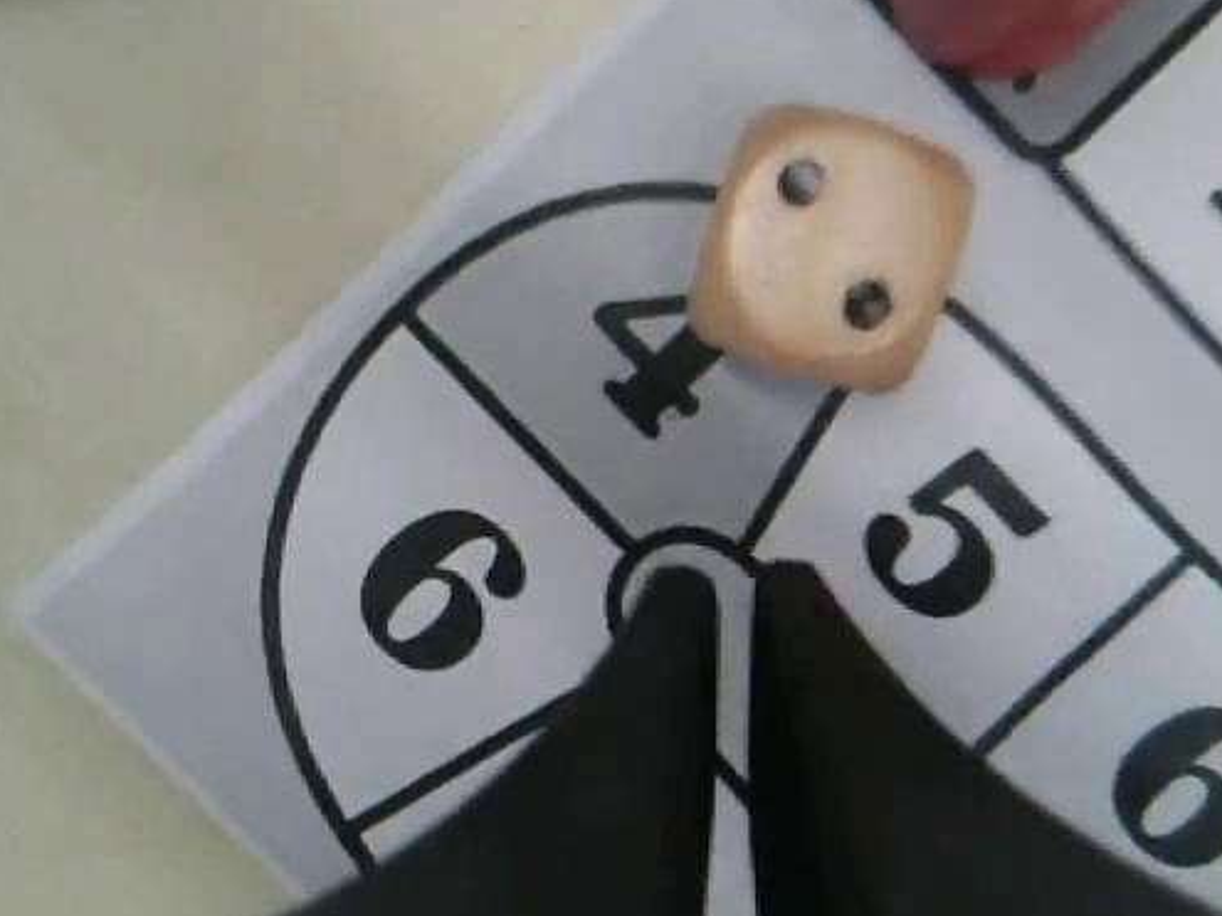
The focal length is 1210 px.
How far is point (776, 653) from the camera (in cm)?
9.6
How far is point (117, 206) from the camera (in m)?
0.175
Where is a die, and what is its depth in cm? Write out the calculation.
Pixel: (840, 220)
Edges: (790, 374), (874, 121)
Apparent span = √((874 − 790)² + (374 − 121)²) = 267 px
True span ≈ 3.1 cm
Distance = focal length × true span ÷ apparent span = 1210 × 3.1 ÷ 267 = 14.0 cm
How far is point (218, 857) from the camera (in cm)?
17.7
